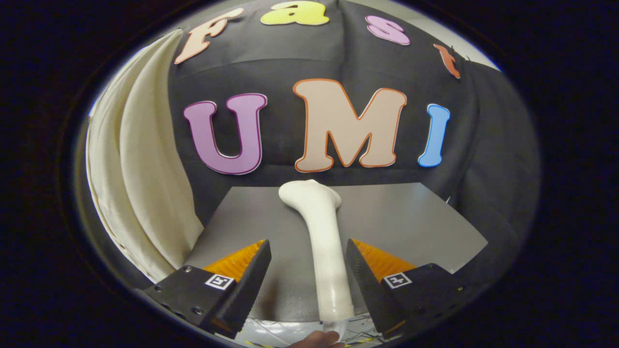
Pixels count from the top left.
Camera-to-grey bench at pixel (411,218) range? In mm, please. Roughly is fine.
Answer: ~261 millimeters
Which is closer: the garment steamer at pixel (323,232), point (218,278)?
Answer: point (218,278)
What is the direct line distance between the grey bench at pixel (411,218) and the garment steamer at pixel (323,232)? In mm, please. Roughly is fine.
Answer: ~197 millimeters
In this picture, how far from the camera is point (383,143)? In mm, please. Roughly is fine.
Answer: ~487 millimeters
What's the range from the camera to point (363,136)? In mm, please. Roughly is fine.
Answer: ~464 millimeters
